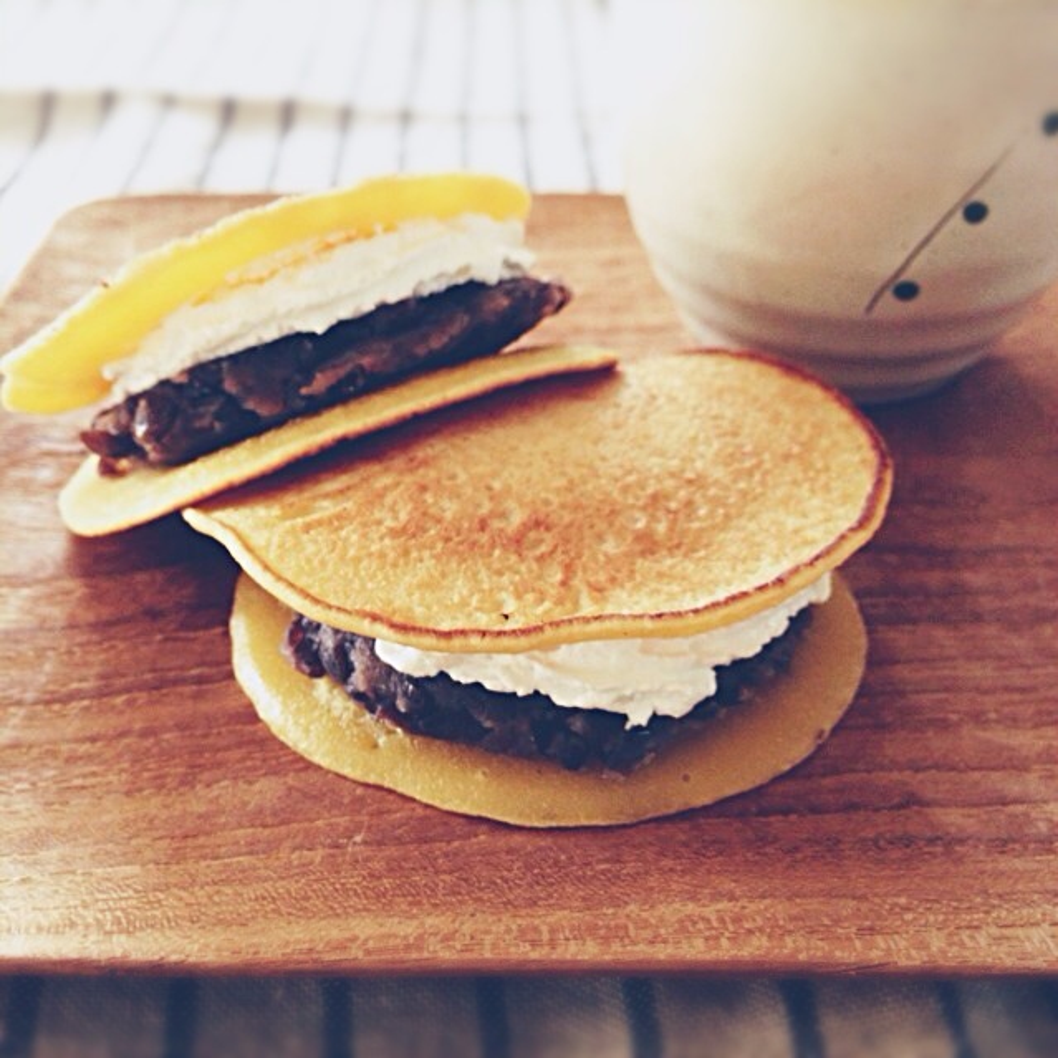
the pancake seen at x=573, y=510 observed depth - 26.6 cm
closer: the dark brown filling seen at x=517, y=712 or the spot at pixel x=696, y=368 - the dark brown filling seen at x=517, y=712
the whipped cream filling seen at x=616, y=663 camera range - 25.3 cm
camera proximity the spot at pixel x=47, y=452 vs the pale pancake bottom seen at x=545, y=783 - the pale pancake bottom seen at x=545, y=783
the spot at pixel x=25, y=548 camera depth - 29.7 cm
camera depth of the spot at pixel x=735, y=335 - 33.1 cm
